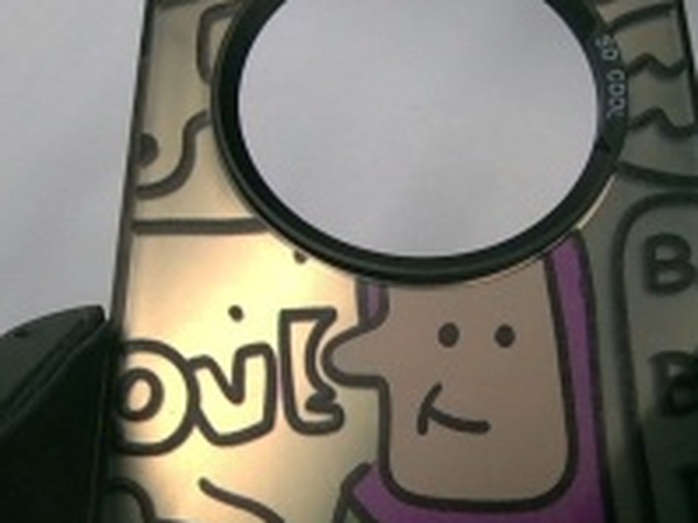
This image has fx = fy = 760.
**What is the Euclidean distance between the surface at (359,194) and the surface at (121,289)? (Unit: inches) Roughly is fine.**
6 in

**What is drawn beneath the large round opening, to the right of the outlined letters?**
A smiling cartoon face

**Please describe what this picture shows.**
The picture shows a close view of a cartoon-printed phone case with a large dark-rimmed circular opening, against a plain pale background, with a dark gripper finger at the left edge.

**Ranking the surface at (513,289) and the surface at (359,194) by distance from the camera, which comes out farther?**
the surface at (359,194)

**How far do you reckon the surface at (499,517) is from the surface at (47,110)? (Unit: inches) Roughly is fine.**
9 in

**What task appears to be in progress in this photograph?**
A gripper appears to be grasping or handling a phone case by its edge.

